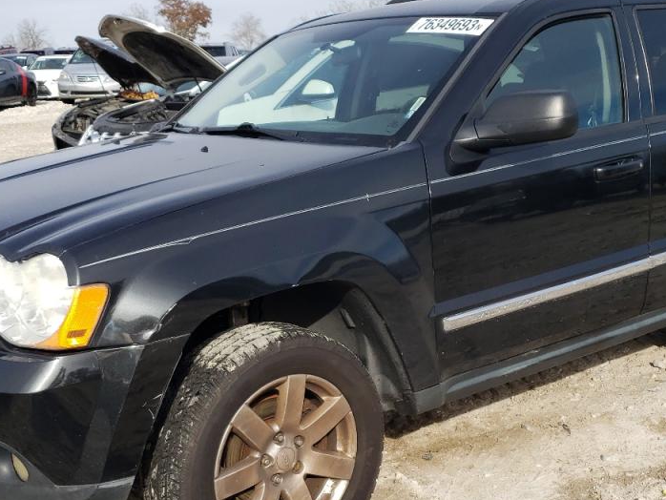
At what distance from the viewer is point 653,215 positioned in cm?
406

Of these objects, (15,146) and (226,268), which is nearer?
(226,268)

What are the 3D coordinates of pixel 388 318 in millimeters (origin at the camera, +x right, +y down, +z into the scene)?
(186, 228, 3268)

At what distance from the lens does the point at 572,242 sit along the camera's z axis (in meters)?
3.78

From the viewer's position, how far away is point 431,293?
11.1 feet

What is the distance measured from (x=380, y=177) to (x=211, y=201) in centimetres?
61

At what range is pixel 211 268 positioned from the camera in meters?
2.87

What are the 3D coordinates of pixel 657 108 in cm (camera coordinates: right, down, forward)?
(136, -59, 413)

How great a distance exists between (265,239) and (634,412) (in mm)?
2300

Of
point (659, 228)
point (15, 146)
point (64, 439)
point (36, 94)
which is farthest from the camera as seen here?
point (36, 94)

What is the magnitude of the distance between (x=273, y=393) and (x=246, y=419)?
0.14 m

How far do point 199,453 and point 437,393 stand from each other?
3.35 ft

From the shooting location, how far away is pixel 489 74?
362 cm

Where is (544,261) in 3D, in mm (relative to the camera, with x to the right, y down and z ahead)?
(795, 46, 3696)

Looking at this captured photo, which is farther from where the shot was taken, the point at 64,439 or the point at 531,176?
the point at 531,176

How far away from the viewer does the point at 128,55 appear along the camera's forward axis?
28.1 feet

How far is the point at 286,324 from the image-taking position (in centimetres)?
313

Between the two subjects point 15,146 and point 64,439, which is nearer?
point 64,439

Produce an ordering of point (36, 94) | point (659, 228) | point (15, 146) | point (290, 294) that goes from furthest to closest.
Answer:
point (36, 94) → point (15, 146) → point (659, 228) → point (290, 294)

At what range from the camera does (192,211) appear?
2928 mm

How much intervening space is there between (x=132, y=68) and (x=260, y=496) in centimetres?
701

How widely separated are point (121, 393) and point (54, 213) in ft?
2.08

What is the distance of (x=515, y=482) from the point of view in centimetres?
379
